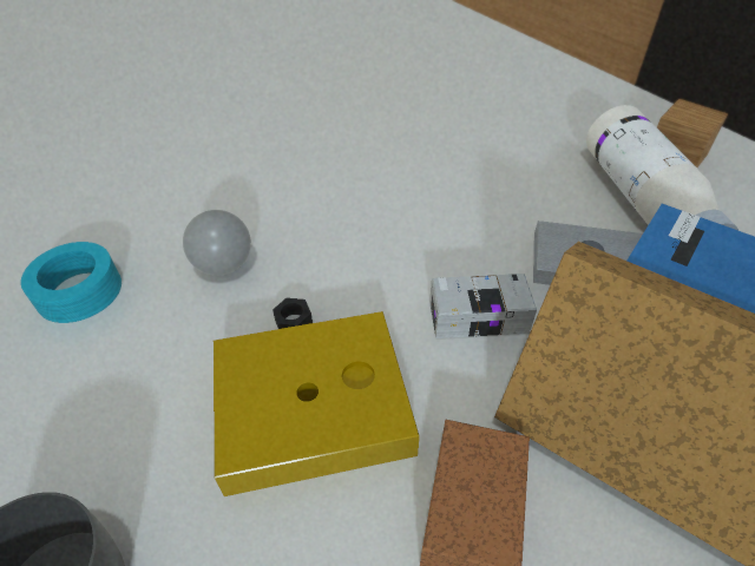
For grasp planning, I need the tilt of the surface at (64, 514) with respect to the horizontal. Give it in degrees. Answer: 87
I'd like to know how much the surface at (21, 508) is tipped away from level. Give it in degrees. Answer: 89
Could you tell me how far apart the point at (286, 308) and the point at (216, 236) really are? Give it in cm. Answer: 5.7
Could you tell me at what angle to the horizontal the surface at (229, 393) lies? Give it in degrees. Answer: 0
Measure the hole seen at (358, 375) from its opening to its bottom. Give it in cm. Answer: 0.3
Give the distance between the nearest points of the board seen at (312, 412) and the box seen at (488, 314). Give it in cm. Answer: 2.8
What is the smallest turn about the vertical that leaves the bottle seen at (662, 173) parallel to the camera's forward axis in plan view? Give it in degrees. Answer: 9
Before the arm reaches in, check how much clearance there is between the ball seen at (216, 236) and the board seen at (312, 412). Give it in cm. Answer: 5.5
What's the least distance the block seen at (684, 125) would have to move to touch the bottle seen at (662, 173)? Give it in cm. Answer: 0.6
